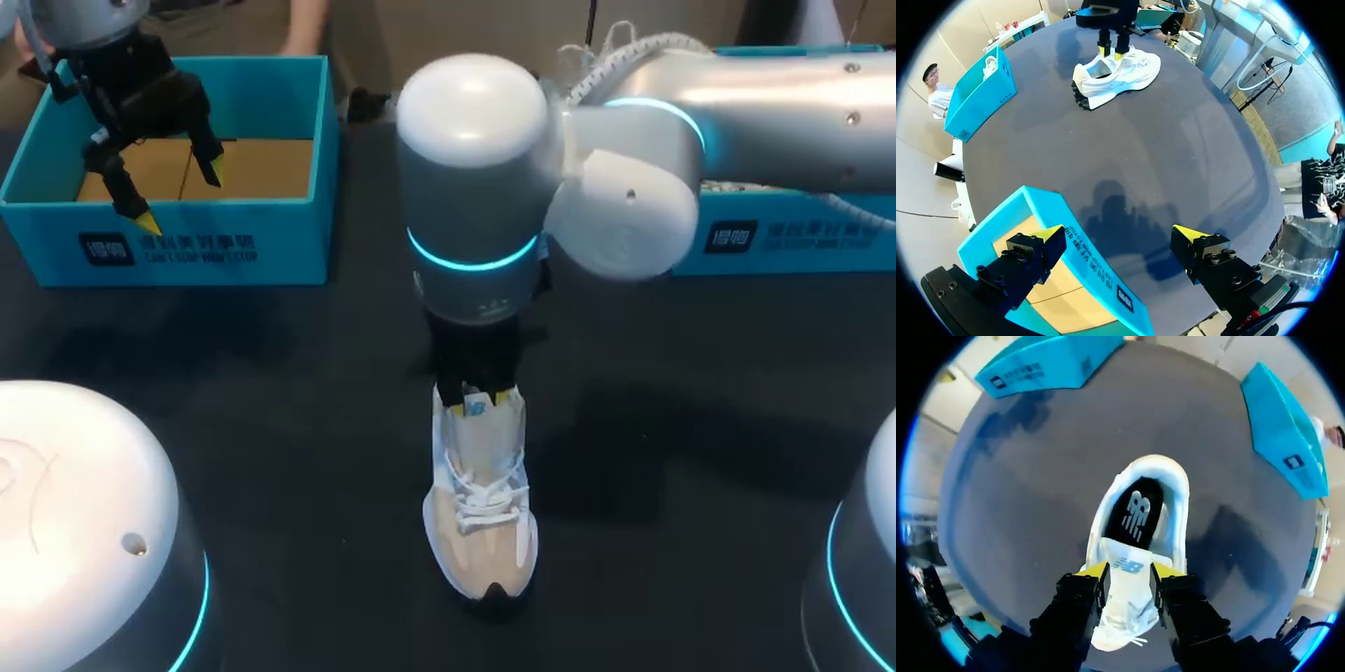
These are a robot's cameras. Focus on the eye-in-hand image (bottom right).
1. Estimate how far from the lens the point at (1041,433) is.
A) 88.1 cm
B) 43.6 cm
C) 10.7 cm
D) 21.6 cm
D)
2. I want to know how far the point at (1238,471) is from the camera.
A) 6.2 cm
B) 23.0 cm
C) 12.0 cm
B)
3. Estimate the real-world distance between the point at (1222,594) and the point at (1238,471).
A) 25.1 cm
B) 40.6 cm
A)
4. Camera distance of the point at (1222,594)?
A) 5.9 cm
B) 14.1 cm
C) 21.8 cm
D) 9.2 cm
C)
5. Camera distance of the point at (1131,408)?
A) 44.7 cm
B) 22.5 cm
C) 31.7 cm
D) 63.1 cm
B)
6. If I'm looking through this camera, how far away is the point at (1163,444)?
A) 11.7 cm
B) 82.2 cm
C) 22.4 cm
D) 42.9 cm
C)
